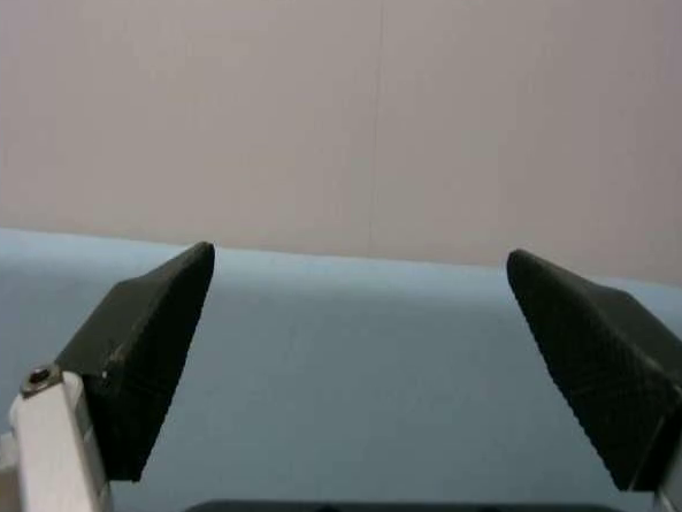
pixel (651, 136) camera range = 72.7 cm
depth reading for pixel (441, 134) = 73.3 cm
pixel (16, 307) depth (from camera) = 65.1 cm
